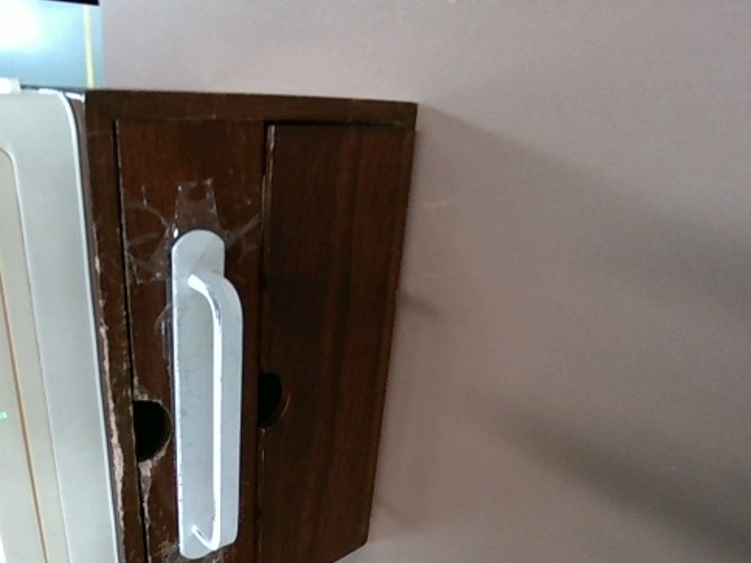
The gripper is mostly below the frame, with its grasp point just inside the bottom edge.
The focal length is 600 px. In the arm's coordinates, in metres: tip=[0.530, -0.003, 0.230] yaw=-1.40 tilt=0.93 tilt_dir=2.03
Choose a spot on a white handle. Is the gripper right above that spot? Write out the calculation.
White handle: at (208, 416)
Where the gripper would land: (637, 346)
Gap right in the picture ≈ -0.154 m
Gap up in the picture ≈ -0.051 m
Picture right, in the arm's axes = (cos(yaw), sin(yaw)) = (cos(-1.40), sin(-1.40)) = (0.170, -0.985)
Picture up, in the arm's axes = (-sin(yaw), cos(yaw)) = (0.985, 0.170)
Move = gap right × picture right + gap up × picture up = -0.154 × (0.170, -0.985) + (-0.051) × (0.985, 0.170) = (-0.076, 0.143) m
Target = tip + move = (0.530, -0.003) + (-0.076, 0.143) = (0.454, 0.140) m
Distance to move = √((-0.076)² + 0.143²) = 0.162 m
Lined up (within 0.02 m)? 0.162 ≥ 0.02, so no
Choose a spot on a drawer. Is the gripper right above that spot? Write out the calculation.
Drawer: at (253, 349)
Where the gripper would land: (637, 346)
Gap right in the picture ≈ -0.167 m
Gap up in the picture ≈ -0.024 m
Picture right, in the arm's axes = (cos(yaw), sin(yaw)) = (cos(-1.40), sin(-1.40)) = (0.170, -0.985)
Picture up, in the arm's axes = (-sin(yaw), cos(yaw)) = (0.985, 0.170)
Move = gap right × picture right + gap up × picture up = -0.167 × (0.170, -0.985) + (-0.024) × (0.985, 0.170) = (-0.052, 0.160) m
Target = tip + move = (0.530, -0.003) + (-0.052, 0.160) = (0.478, 0.157) m
Distance to move = √((-0.052)² + 0.160²) = 0.168 m
Lined up (within 0.02 m)? 0.168 ≥ 0.02, so no
